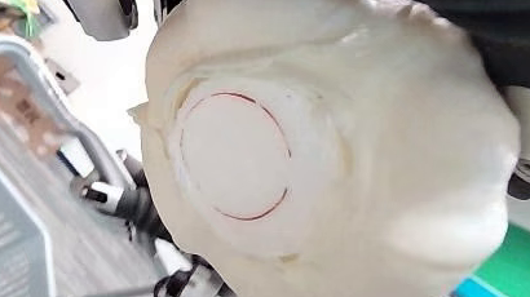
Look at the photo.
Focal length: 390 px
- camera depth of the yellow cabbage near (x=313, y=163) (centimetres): 8
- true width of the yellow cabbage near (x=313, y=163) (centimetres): 9
